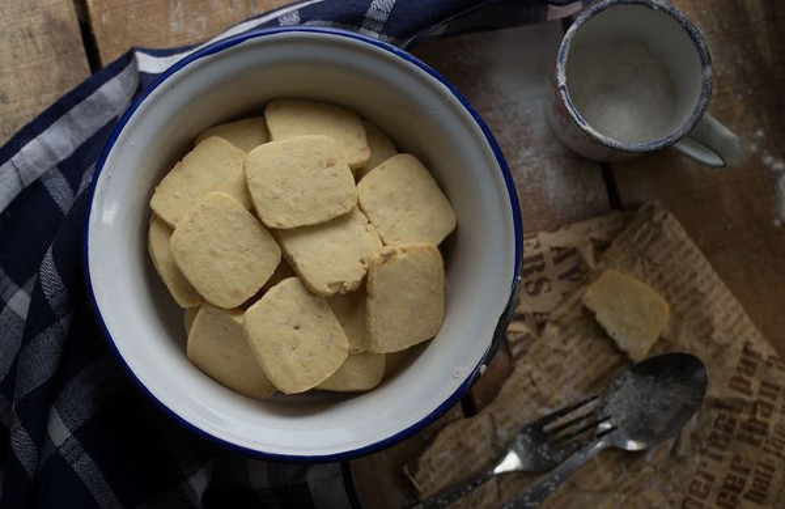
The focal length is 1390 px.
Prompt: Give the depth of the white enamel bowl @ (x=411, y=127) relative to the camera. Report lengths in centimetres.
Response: That's 70.4 cm.

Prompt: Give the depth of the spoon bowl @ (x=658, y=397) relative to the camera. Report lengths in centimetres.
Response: That's 78.2 cm.

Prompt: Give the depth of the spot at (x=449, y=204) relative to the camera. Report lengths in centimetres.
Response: That's 70.2 cm.

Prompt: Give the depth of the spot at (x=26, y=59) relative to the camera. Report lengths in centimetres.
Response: That's 77.3 cm.

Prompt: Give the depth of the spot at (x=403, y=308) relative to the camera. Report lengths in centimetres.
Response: That's 67.7 cm.

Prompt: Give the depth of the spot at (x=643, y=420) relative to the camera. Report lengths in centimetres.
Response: That's 78.2 cm.

